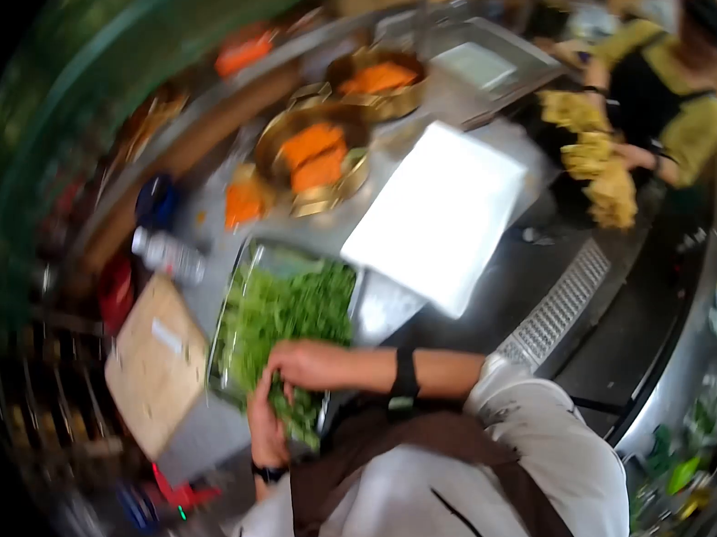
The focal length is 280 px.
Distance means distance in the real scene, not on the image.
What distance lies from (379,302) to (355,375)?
24.5cm

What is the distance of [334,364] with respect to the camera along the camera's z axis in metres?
0.35

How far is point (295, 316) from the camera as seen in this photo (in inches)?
19.15

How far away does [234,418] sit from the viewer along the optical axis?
547mm

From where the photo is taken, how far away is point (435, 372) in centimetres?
34.5

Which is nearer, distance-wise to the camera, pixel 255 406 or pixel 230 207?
pixel 255 406

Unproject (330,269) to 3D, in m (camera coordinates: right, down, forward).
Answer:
(-0.059, 0.002, 0.596)

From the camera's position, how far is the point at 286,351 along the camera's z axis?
1.226 feet

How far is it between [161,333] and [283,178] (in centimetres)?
53.1

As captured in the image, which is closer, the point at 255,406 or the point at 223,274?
the point at 255,406

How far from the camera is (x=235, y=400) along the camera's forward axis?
560 millimetres

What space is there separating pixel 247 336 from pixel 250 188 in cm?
33.1

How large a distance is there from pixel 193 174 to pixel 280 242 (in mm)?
417

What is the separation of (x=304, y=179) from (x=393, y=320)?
0.38 meters

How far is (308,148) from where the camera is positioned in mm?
625

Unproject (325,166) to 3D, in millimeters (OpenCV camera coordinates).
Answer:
(-83, -242, 637)

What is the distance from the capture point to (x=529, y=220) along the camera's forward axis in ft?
4.33

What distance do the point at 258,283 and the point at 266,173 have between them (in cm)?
28.6

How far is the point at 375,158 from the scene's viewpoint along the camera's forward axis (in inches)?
26.89

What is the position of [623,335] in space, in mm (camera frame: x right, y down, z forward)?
(1209, 330, 837)
